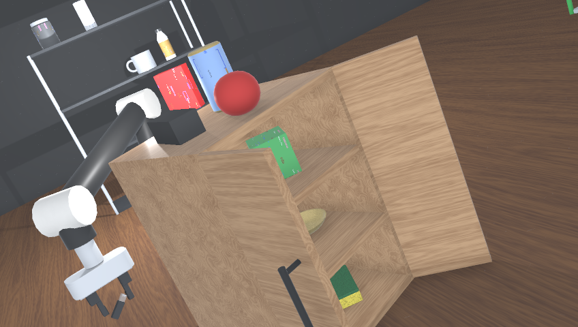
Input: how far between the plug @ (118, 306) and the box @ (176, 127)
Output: 17.8 in.
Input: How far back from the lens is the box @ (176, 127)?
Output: 35.5 in.
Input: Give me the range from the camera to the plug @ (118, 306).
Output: 44.3 in.
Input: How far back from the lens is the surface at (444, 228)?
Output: 42.5 in.
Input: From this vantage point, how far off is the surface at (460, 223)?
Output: 42.0 in.
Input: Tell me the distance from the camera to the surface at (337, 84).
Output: 39.7 in.
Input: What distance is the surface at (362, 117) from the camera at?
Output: 40.3 in.
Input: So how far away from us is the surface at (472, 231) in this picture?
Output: 42.0 in.
